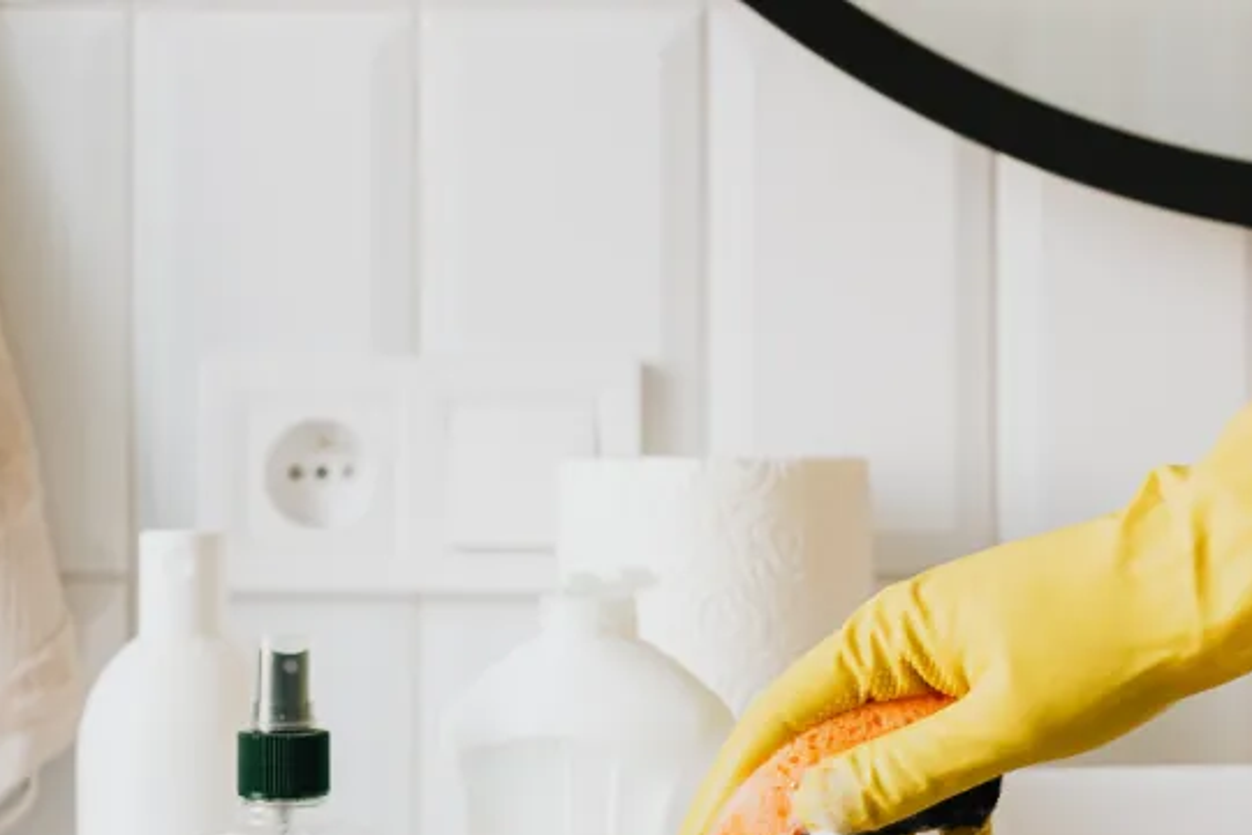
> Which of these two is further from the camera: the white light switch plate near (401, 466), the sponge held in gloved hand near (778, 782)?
white light switch plate
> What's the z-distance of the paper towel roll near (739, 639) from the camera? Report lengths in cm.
127
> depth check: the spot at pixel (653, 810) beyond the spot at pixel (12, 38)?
No
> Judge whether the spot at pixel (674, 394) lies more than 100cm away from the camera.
Yes
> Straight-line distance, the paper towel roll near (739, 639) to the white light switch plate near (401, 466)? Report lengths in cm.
16
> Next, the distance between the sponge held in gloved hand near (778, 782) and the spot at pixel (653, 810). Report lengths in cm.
8
